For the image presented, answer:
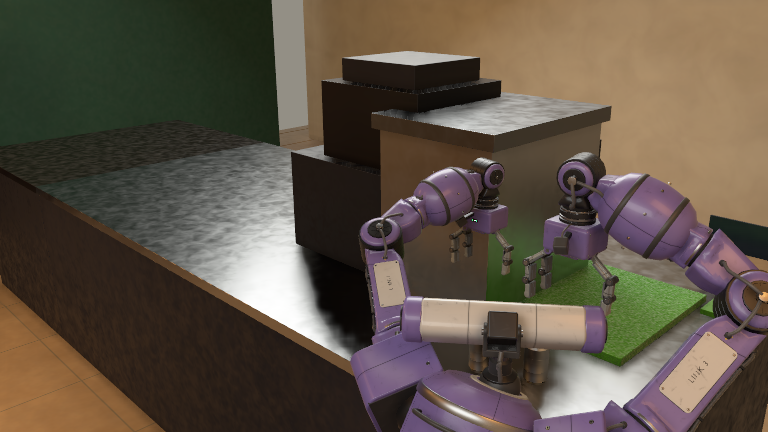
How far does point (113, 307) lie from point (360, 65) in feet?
5.661

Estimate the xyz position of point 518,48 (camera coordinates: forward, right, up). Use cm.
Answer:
(634.4, 123.7, 154.1)

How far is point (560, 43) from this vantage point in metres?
6.024

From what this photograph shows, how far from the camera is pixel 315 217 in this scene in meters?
2.640

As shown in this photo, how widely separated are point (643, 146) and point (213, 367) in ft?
14.177

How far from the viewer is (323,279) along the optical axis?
8.014 ft

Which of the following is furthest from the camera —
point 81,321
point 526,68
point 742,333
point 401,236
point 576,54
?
point 526,68

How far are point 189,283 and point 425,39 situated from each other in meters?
5.129

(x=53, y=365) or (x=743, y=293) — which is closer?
(x=743, y=293)

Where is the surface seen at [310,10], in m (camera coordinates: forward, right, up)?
(8.327, -0.888, 2.482)

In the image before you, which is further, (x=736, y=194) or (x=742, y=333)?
(x=736, y=194)

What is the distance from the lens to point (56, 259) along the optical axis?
3685mm

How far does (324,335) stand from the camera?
2056mm

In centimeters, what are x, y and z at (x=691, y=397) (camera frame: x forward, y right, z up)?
(102.2, 45.6, -26.9)

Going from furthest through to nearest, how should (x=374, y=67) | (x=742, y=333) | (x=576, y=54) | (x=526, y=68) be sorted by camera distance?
(x=526, y=68), (x=576, y=54), (x=374, y=67), (x=742, y=333)

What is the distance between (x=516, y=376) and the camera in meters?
1.131

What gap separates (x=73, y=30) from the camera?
6431mm

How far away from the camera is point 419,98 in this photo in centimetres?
218.9

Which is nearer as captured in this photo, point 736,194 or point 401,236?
point 401,236

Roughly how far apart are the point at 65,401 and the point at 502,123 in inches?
101.98

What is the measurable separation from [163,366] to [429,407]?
7.123 feet

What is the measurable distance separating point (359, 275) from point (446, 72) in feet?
2.538

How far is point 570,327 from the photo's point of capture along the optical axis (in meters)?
1.113
